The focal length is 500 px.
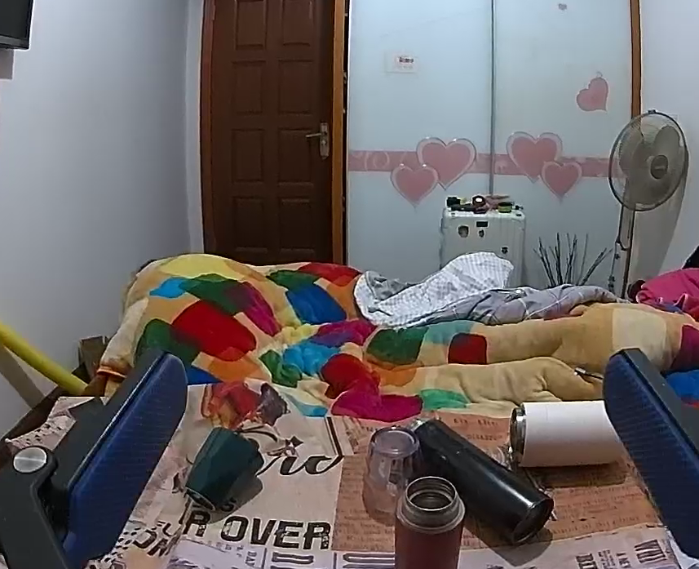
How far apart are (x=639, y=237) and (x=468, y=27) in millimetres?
1381

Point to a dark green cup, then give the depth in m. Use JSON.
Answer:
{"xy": [224, 464], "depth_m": 0.550}

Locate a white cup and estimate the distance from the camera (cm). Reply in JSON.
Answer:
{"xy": [565, 432], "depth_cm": 54.9}

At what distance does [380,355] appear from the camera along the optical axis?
109.5cm

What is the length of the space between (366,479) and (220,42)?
9.769ft

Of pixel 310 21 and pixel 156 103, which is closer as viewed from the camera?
pixel 156 103

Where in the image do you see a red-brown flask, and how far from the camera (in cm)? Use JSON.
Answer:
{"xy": [428, 534], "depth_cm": 38.8}

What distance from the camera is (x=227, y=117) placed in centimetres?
296.2

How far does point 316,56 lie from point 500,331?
2.352 m

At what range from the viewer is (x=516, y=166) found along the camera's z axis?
7.683 ft

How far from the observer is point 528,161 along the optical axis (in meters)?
2.327

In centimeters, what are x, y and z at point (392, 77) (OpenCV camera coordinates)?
(20.1, -99.4, 227.7)

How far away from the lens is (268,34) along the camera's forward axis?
2797 mm

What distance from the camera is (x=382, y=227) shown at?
8.166ft

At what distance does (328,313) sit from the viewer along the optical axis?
1.323m

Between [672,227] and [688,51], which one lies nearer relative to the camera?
[688,51]

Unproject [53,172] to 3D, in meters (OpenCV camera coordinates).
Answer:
(-1.135, -0.377, 1.635)

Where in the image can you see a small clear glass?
[390, 464]

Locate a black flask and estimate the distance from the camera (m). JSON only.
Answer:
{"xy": [483, 481], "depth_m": 0.506}

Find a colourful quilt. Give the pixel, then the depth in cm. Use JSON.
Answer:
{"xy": [329, 330], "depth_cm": 121.7}

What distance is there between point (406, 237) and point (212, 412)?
70.65 inches

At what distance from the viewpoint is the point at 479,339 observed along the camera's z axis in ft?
3.494

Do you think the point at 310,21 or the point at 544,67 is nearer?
the point at 544,67
